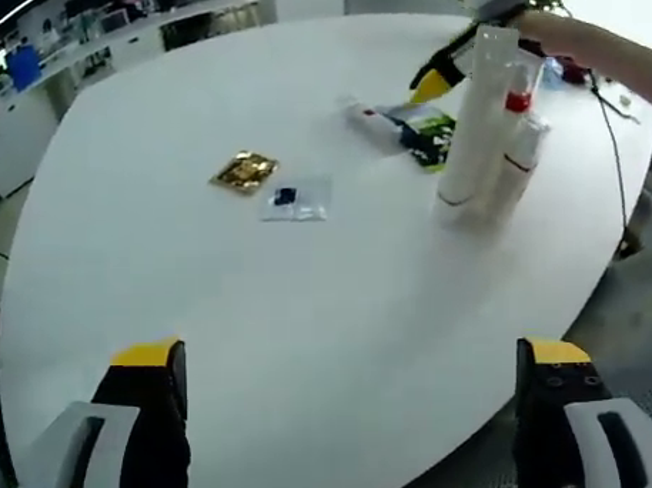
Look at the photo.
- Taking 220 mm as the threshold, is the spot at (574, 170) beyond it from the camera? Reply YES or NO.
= YES
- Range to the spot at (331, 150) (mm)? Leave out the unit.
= 354
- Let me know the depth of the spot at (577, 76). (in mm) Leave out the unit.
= 569
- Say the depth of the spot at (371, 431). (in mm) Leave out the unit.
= 173
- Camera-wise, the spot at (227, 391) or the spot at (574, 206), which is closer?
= spot at (227, 391)
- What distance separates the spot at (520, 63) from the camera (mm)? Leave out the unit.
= 170
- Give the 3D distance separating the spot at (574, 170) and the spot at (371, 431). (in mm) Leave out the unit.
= 440
